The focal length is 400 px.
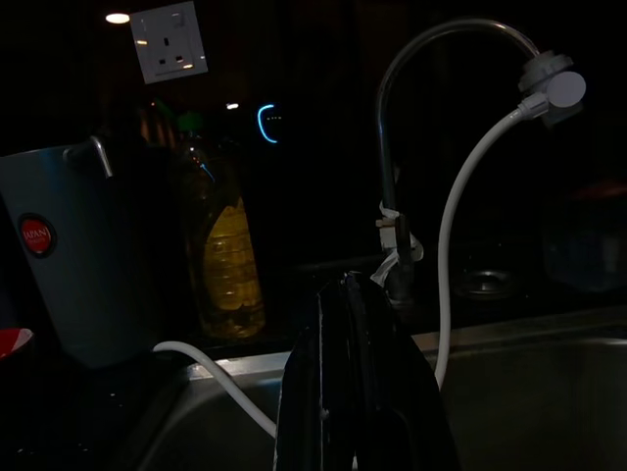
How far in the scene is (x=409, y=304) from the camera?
467 mm

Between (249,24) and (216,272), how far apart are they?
29.8cm

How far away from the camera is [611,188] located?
0.436 m

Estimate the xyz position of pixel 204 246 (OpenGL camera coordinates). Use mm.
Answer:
(-133, -26, -469)

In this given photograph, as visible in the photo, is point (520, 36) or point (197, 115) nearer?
point (520, 36)

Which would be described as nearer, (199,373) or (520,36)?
(520,36)

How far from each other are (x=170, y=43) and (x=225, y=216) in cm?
22.1

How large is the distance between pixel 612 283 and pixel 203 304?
46.8 centimetres

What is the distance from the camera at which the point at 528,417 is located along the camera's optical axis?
41.0cm

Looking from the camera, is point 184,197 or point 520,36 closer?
point 520,36

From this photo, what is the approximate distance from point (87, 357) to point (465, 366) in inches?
15.89

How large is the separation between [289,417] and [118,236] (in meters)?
0.416

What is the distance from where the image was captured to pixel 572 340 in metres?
0.397

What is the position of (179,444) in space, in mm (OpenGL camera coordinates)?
(-129, -207, -368)

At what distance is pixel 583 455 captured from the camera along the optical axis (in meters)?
0.399

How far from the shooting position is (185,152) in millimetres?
440

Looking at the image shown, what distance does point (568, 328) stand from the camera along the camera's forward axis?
0.410m

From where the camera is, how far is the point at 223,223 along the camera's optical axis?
0.458 metres

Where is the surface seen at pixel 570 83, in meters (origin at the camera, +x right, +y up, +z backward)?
(0.210, 0.116, -0.331)

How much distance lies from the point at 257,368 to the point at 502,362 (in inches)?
10.16

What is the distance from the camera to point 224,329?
1.565 ft
